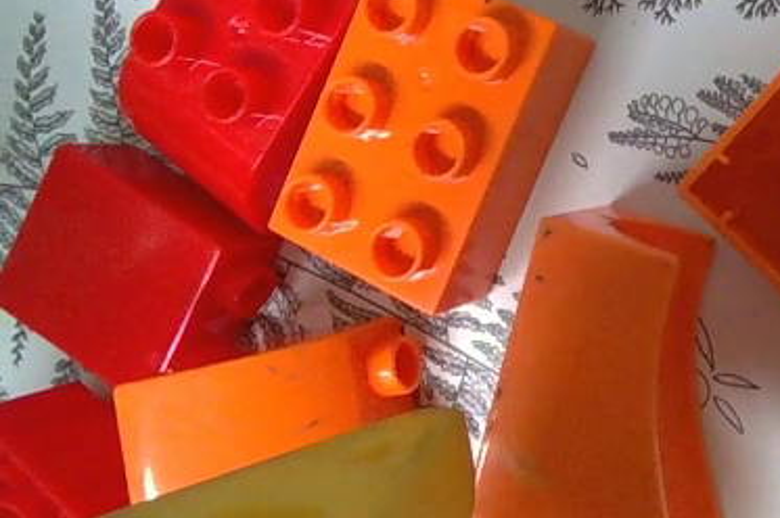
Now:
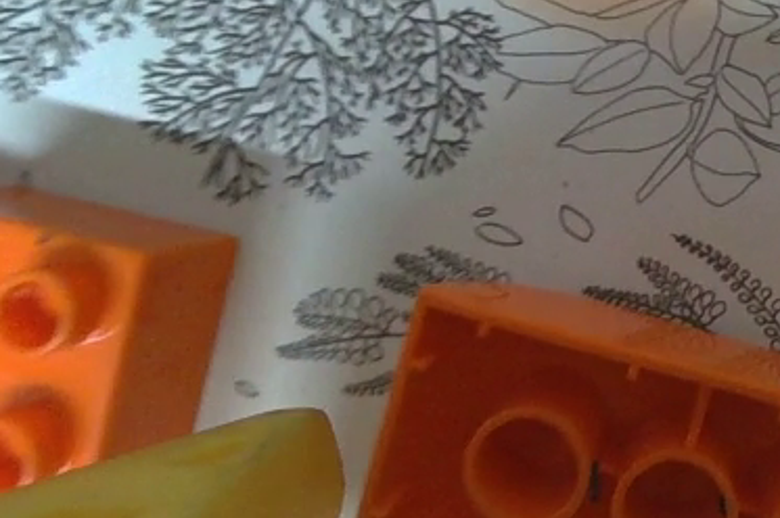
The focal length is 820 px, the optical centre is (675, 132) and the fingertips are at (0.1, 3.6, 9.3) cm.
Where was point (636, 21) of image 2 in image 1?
out of view
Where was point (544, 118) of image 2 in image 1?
out of view
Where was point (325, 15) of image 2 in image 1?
out of view
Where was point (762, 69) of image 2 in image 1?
out of view
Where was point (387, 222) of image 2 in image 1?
[714, 49]
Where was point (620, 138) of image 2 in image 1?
out of view
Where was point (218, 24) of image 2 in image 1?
out of view
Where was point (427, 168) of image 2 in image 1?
[755, 11]
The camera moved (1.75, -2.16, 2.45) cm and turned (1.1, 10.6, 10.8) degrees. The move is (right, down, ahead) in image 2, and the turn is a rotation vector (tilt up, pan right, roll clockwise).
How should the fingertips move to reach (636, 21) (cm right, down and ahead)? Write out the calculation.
Match in image 1: out of view, so can't triangulate
Depth ≈ 10.8 cm
Right of the camera = (x − centre x) × depth ÷ focal length = (636 − 675) × 10.8 ÷ 820 = -0.5 cm
Down from the camera = (y − centre y) × depth ÷ focal length = (21 − 132) × 10.8 ÷ 820 = -1.5 cm
Offset = (right, down, depth) − fingertips = (-0.5, -1.5, 10.8) − (0.1, 3.6, 9.3) = (-0.6, -5.1, 1.5) cm
Between the fingers? no
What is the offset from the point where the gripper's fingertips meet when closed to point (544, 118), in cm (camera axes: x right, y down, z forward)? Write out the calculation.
Match in image 1: out of view, so can't triangulate
Depth ≈ 10.8 cm
Right of the camera = (x − centre x) × depth ÷ focal length = (544 − 675) × 10.8 ÷ 820 = -1.7 cm
Down from the camera = (y − centre y) × depth ÷ focal length = (118 − 132) × 10.8 ÷ 820 = -0.2 cm
Offset = (right, down, depth) − fingertips = (-1.7, -0.2, 10.8) − (0.1, 3.6, 9.3) = (-1.8, -3.8, 1.5) cm
Between the fingers? no
